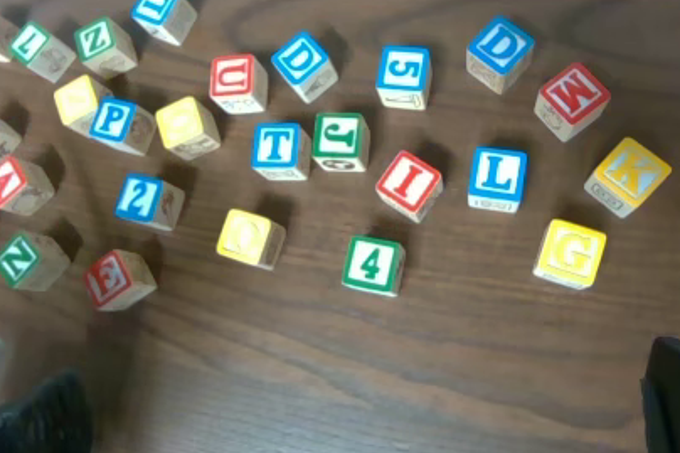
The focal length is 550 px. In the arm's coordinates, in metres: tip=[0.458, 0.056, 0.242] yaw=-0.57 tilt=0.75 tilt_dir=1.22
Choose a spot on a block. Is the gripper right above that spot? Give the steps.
Block: pixel (633, 170)
Spot straight below the gripper: (433, 377)
Offset right in the image ≈ 0.117 m
Offset up in the image ≈ 0.111 m
Image right, in the arm's axes = (cos(yaw), sin(yaw)) = (cos(-0.57), sin(-0.57)) = (0.842, -0.540)
Image up, in the arm's axes = (-sin(yaw), cos(yaw)) = (0.540, 0.842)
Move = offset right × image right + offset up × image up = 0.117 × (0.842, -0.540) + 0.111 × (0.540, 0.842) = (0.158, 0.030) m
Target = tip + move = (0.458, 0.056) + (0.158, 0.030) = (0.616, 0.086) m
Distance to move = √(0.158² + 0.030²) = 0.161 m
Lined up (within 0.02 m)? 0.161 ≥ 0.02, so no
